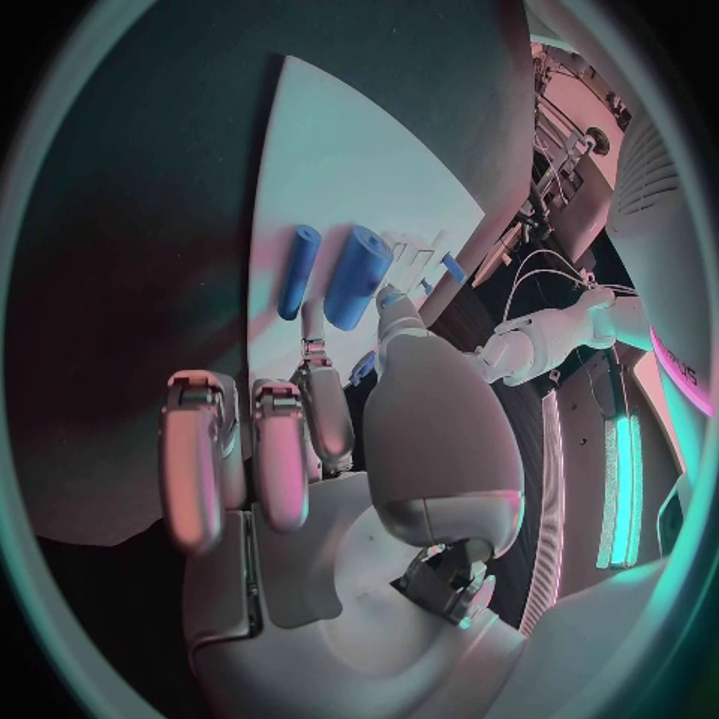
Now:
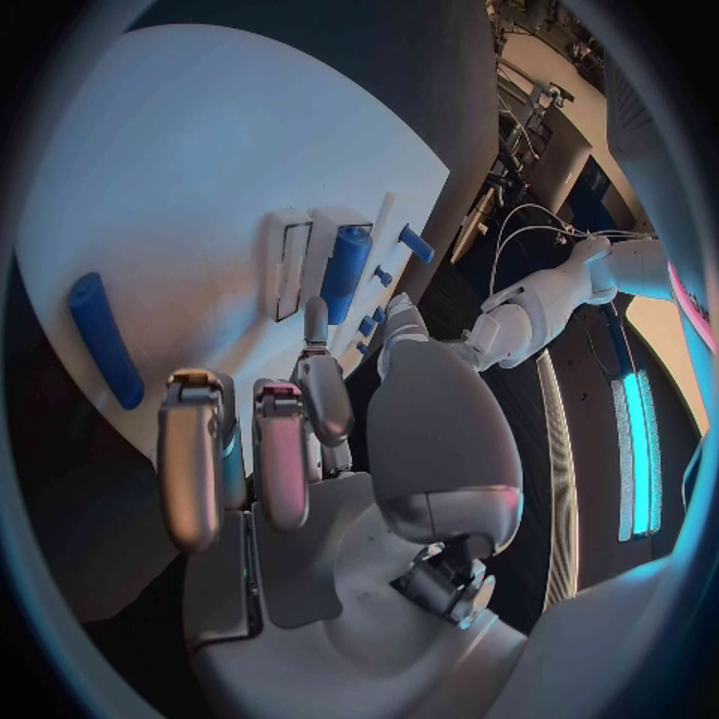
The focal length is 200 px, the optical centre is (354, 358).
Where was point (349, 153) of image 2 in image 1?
[430, 204]
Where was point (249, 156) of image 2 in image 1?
[389, 197]
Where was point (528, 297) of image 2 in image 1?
[534, 328]
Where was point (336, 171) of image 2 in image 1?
[421, 213]
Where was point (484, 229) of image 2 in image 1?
[508, 260]
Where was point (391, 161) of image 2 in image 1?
[449, 209]
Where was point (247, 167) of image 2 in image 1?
[386, 203]
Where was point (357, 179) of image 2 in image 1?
[429, 219]
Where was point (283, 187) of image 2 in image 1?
[396, 218]
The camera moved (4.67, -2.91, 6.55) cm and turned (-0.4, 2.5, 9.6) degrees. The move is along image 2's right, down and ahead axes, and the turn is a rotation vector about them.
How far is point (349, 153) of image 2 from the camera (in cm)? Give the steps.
In image 1: (430, 204)
Lens distortion: too large to triangulate
Depth ≈ 9.7 cm
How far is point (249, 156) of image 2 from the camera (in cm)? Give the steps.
In image 1: (389, 197)
Lens distortion: too large to triangulate
Depth ≈ 6.0 cm
